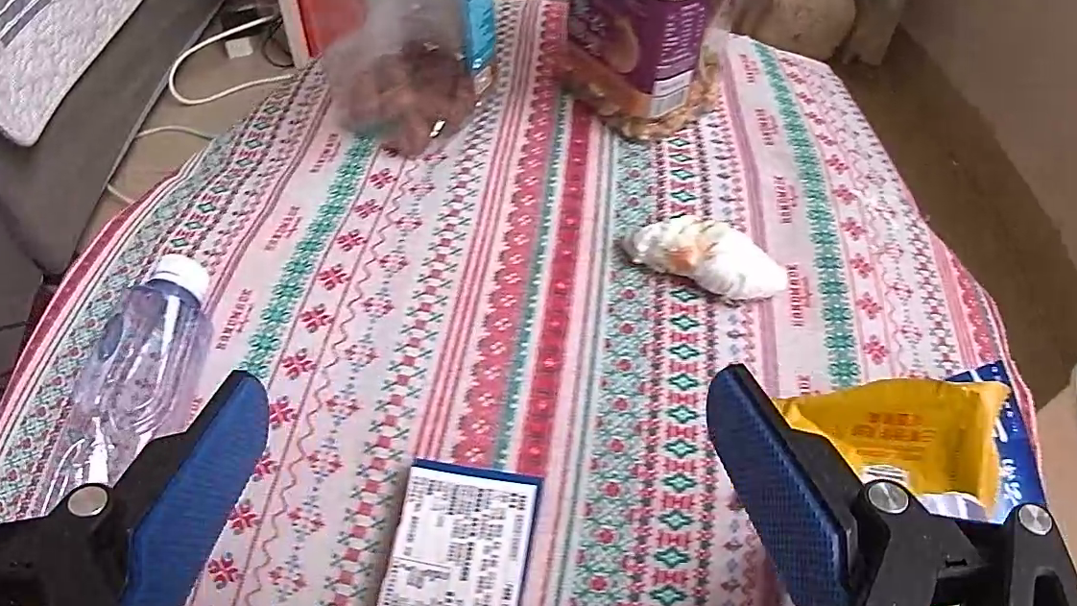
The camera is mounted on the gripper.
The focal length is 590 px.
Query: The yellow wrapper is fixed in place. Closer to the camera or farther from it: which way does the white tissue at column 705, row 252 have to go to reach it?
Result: closer
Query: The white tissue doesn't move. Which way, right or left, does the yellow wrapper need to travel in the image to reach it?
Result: left
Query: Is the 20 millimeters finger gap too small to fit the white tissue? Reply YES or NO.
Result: YES
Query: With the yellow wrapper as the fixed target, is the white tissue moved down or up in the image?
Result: down
